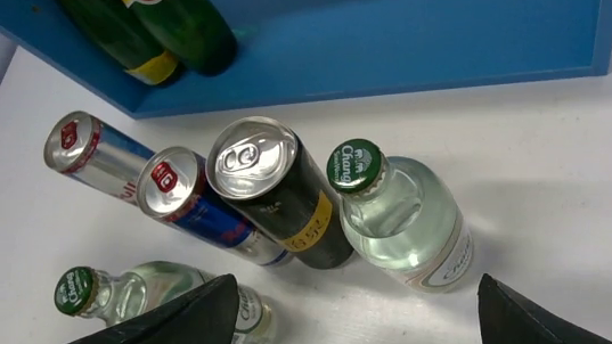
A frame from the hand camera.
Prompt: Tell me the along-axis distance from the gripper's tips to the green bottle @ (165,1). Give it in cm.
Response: 33.9 cm

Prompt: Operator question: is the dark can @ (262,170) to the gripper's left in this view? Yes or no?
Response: yes

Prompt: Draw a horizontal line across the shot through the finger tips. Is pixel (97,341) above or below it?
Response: below

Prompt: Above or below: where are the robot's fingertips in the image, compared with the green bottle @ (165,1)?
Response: below

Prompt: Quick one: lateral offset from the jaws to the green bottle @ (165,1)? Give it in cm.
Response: left by 18.6 cm

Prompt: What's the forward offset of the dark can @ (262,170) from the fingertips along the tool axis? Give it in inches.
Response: 4.1 in

